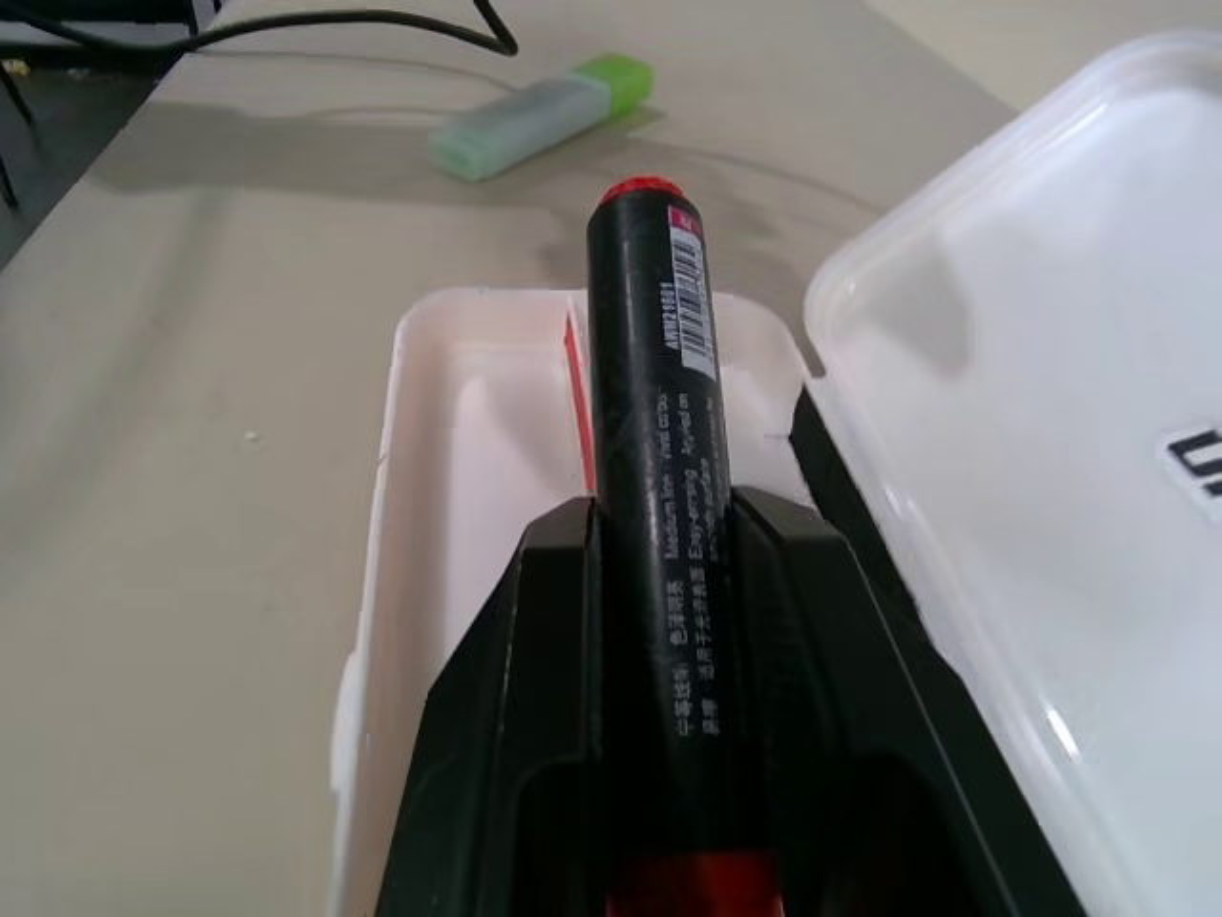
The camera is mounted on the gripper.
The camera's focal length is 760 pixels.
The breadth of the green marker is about 0.9in.
